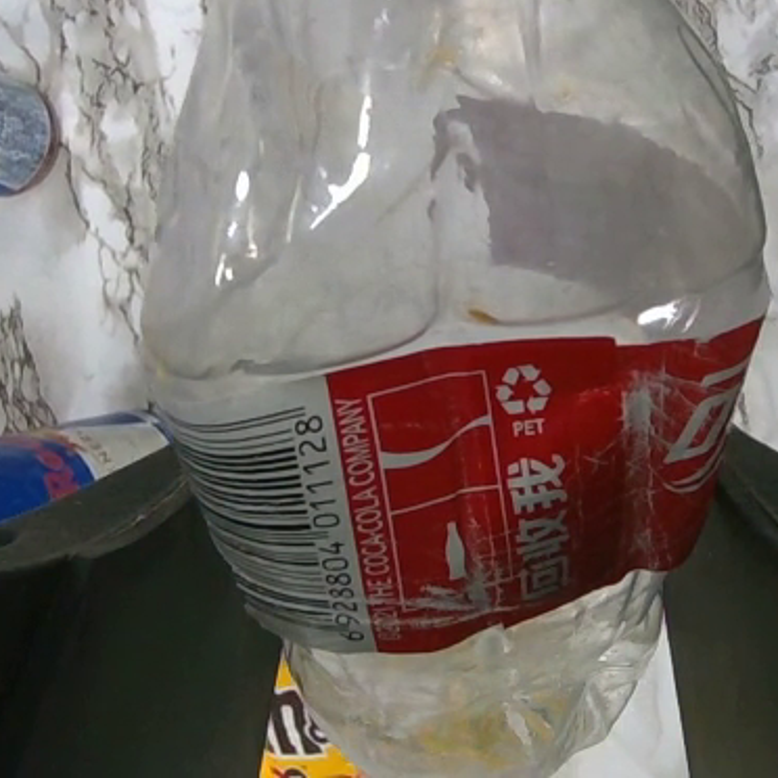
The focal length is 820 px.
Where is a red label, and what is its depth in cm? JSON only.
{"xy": [519, 473], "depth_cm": 7.4}
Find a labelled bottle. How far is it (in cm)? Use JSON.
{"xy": [352, 400], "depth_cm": 7.0}
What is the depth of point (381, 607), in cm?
7.6
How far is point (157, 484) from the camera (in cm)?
9.3
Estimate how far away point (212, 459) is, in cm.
7.4
